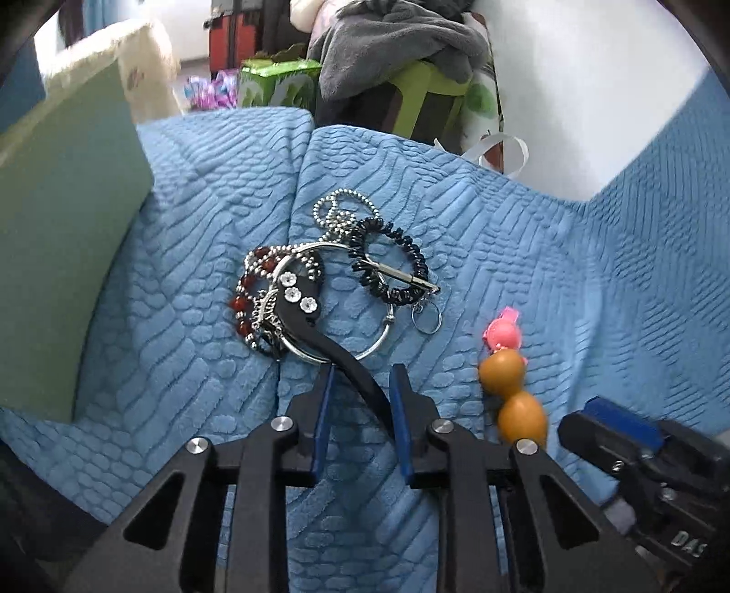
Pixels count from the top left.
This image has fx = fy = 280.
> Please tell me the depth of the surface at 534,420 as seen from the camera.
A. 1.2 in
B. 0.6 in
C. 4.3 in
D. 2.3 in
C
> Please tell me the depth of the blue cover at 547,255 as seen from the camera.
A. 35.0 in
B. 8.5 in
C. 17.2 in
B
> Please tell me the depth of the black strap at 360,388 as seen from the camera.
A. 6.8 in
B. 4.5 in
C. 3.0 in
B
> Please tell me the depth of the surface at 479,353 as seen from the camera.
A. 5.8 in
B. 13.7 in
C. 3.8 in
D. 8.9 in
A
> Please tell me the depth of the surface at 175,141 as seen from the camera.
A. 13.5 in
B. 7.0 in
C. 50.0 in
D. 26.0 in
B
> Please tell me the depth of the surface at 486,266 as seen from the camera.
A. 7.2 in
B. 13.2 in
A
